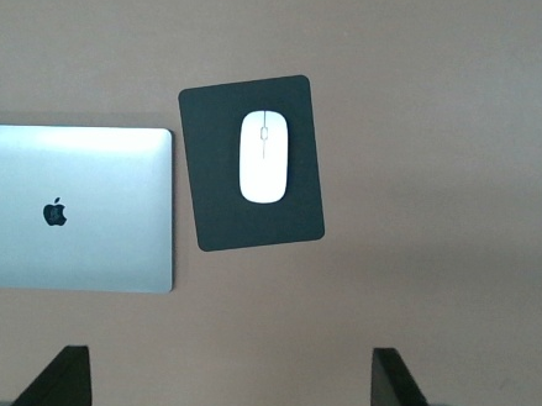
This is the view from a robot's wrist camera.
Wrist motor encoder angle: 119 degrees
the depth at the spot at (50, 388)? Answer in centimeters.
12.6 cm
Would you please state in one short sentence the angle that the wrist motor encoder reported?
The wrist motor encoder reported an angle of 119 degrees.
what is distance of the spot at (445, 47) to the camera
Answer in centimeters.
58.4 cm
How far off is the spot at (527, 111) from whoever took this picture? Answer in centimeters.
59.6 cm
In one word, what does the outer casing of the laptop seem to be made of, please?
Metal
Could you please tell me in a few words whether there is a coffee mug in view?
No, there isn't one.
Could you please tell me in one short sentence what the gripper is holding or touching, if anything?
The gripper doesn't appear to be holding or touching anything.
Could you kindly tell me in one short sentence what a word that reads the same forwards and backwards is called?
It is called a palindrome.
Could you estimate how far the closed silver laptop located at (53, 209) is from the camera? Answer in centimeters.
60.5 cm
